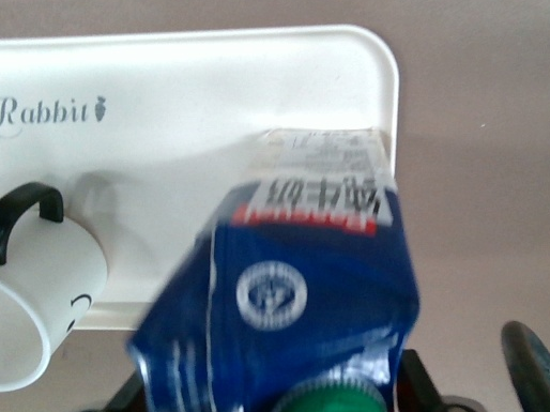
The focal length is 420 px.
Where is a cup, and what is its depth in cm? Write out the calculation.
Location: (37, 272)
Edges: (36, 182), (36, 378)
Size in the image = 378 - 182 = 196 px
True size ~ 12.6 cm
Distance = focal length * true size / size in the image = 420 * 12.6 / 196 = 27.0 cm
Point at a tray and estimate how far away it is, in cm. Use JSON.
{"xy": [142, 126], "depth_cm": 27.8}
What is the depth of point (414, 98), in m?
0.27
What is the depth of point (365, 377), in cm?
10.4
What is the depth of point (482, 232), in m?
0.30
